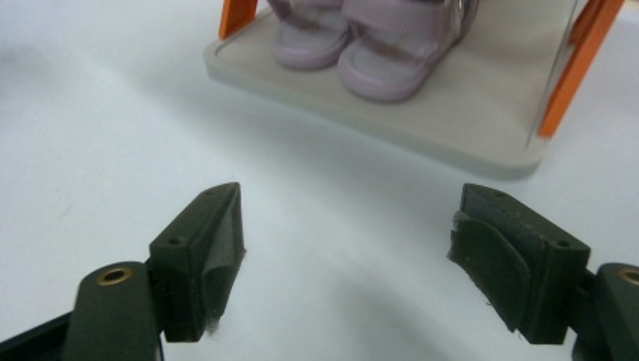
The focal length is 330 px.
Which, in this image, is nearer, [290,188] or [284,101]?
[290,188]

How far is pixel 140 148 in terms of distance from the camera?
20.7 cm

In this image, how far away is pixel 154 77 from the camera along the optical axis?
25.6 centimetres

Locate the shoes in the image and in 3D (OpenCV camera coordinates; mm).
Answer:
(354,45), at (25, -94, 228)

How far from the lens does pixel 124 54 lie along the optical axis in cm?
28.1

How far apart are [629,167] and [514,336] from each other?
0.401 ft

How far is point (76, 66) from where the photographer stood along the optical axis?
0.27 m

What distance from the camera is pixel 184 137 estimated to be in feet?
0.69

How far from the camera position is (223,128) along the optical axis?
0.700ft

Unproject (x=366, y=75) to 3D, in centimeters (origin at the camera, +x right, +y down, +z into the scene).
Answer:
(3.0, -6.6, 20.7)

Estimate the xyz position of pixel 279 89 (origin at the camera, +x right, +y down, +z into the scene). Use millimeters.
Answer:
(-27, -62, 222)

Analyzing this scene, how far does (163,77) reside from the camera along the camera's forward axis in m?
0.26

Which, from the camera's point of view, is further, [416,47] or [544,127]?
[416,47]

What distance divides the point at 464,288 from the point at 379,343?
0.04m

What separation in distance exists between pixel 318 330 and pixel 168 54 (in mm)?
255

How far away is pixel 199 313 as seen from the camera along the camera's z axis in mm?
69

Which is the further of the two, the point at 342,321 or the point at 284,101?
the point at 284,101
